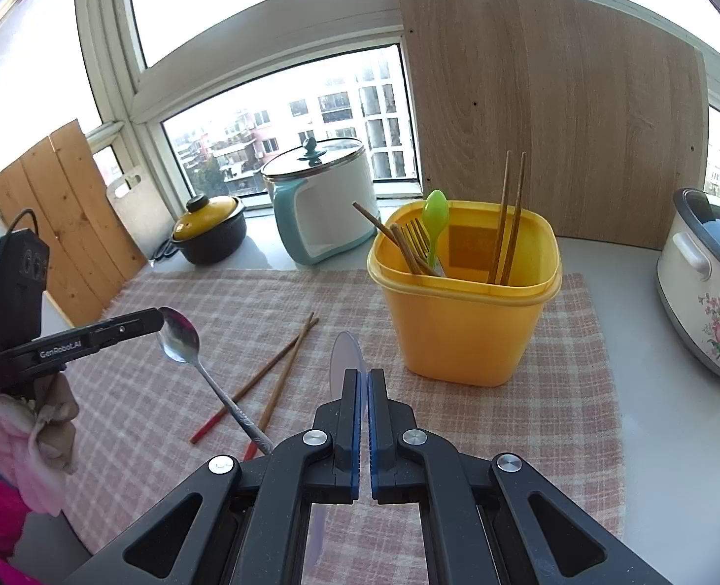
Between point [124, 282] and point [434, 240], the one closer to the camera is point [434, 240].
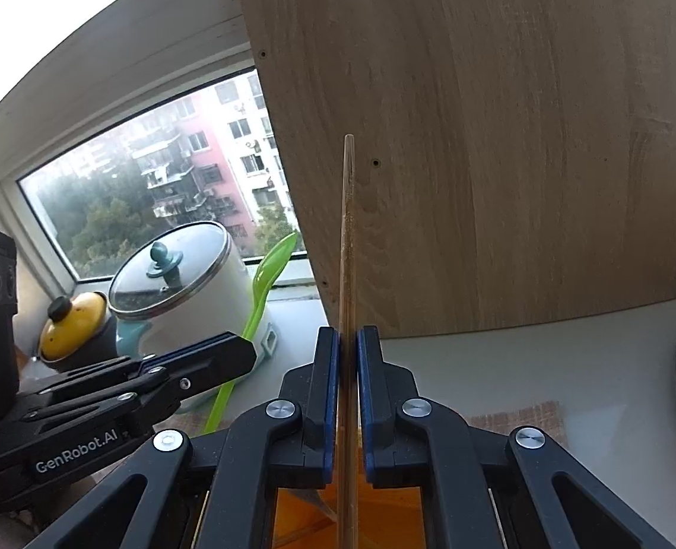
Between point [548, 299] and point [620, 237], the one closer to the camera is point [620, 237].
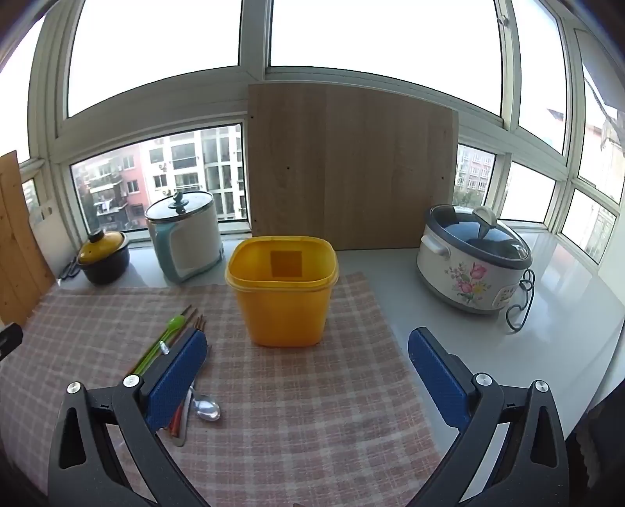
Between point [399, 264] and point [314, 460], the one closer to the camera is point [314, 460].
